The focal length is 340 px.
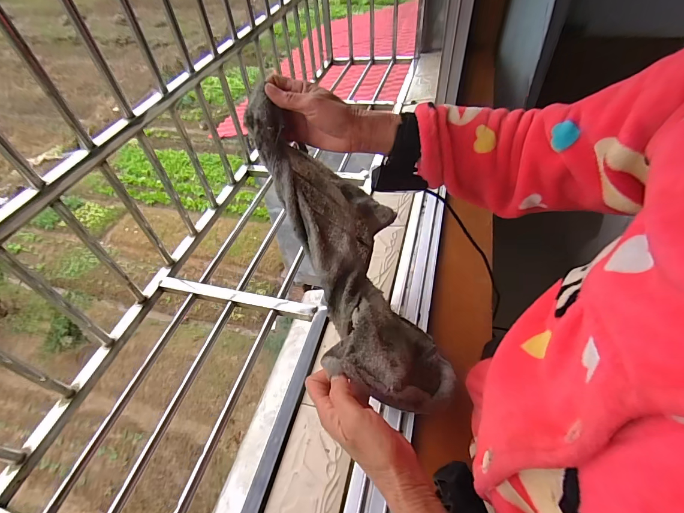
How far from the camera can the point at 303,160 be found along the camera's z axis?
0.47m

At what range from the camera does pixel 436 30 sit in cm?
149.7

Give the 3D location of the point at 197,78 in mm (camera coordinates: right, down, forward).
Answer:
(-315, -387, 747)

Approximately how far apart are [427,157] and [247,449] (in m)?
2.57

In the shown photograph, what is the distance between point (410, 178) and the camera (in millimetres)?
446

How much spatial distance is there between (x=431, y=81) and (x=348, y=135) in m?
1.08

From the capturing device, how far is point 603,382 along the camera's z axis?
197 mm

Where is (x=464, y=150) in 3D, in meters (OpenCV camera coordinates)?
(0.142, -0.123, 0.399)

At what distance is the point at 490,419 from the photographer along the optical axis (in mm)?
289

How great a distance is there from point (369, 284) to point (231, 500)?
2363mm

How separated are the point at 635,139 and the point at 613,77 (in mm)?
2630

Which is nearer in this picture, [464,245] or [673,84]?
[673,84]

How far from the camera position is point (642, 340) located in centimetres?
18.9

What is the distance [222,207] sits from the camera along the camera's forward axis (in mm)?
909

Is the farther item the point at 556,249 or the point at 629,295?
the point at 556,249

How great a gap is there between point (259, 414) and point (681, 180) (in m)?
2.73

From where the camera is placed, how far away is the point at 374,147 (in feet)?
1.40

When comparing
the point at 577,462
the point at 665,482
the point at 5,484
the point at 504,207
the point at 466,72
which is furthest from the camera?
the point at 466,72

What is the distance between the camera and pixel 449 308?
23.50 inches

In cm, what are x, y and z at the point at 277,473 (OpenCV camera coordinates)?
(-9.0, 30.2, 47.9)

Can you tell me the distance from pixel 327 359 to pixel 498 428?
15.6 centimetres

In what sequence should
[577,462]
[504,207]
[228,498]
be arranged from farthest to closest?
[228,498] > [504,207] > [577,462]

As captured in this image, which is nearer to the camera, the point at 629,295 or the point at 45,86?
the point at 629,295
